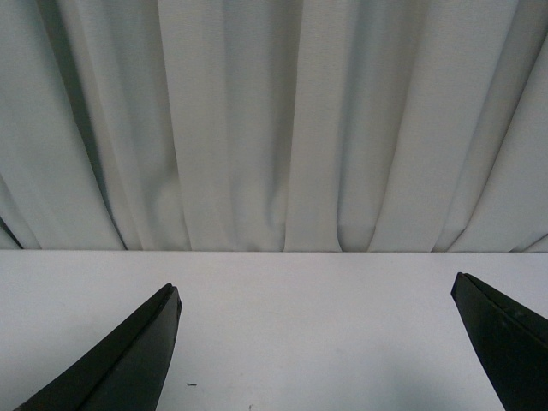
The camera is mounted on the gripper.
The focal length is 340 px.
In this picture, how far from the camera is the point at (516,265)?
Approx. 0.497 meters
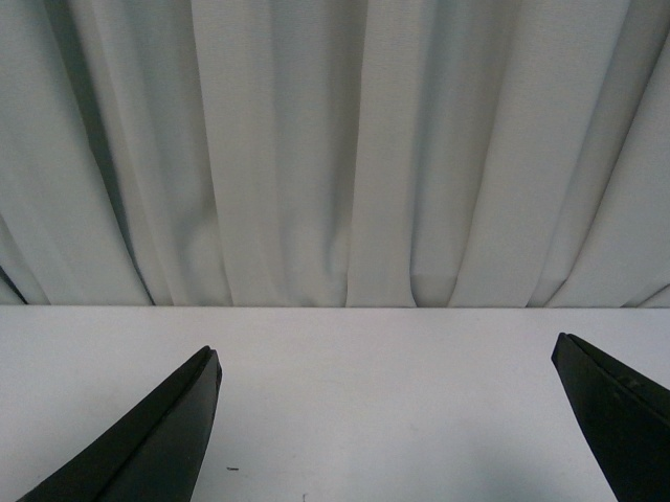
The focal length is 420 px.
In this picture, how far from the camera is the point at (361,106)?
Approx. 0.355 meters
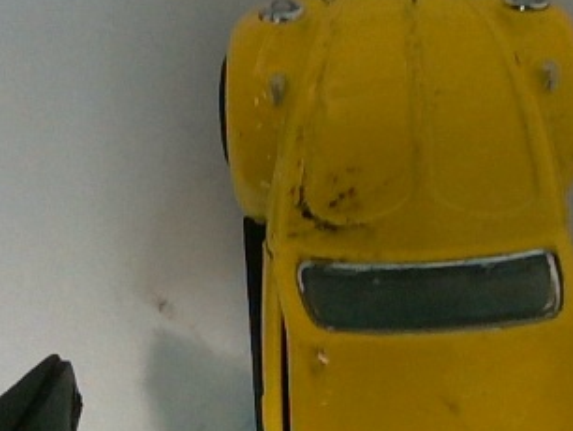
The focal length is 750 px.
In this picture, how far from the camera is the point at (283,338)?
Approx. 0.084 meters
